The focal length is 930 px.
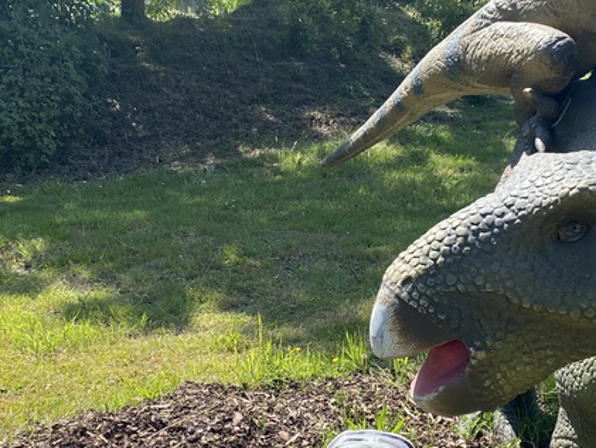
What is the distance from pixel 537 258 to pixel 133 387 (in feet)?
10.0

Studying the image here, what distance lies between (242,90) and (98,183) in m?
3.09

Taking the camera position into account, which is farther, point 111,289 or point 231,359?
point 111,289

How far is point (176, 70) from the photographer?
12.0m

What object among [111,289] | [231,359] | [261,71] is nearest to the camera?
[231,359]

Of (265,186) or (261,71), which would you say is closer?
(265,186)

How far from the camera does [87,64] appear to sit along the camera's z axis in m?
11.0

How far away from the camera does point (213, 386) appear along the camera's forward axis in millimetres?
4200

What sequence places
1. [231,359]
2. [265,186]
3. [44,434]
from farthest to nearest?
[265,186], [231,359], [44,434]

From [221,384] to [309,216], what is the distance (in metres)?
3.37

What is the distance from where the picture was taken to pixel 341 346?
464 cm

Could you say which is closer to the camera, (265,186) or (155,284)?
(155,284)

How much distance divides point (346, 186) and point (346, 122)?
2.79 meters

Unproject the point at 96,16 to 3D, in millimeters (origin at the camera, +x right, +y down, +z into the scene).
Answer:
(-2500, -2573, 11953)

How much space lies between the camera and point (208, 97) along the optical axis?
11.5m

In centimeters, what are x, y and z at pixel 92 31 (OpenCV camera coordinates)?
(-242, -225, 1132)

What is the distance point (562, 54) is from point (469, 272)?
1614 mm

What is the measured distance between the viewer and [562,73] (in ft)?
9.90

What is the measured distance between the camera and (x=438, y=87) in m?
3.71

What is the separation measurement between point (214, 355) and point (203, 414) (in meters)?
0.93

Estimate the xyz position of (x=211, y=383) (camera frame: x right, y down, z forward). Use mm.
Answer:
(-395, 734, 4252)

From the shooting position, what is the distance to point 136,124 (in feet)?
35.6

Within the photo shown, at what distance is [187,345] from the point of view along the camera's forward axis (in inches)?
194
